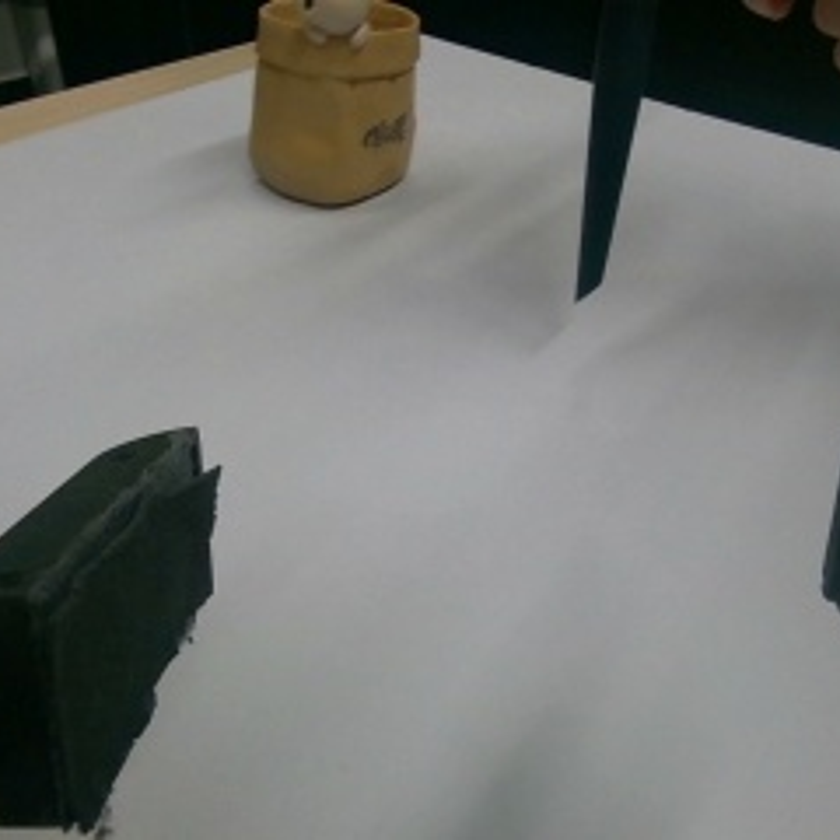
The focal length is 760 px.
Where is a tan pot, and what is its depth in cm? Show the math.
Pixel: (334, 92)
Edge pixels: (255, 100), (409, 107)
Size in the image = sqrt((409 - 255)^2 + (107 - 100)^2) = 154 px
Physical size ≈ 7.1 cm
Distance = focal length * physical size / size in the image = 760 * 7.1 / 154 = 35.0 cm
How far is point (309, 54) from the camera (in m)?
0.324
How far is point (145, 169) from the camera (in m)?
0.375
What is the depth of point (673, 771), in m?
0.179
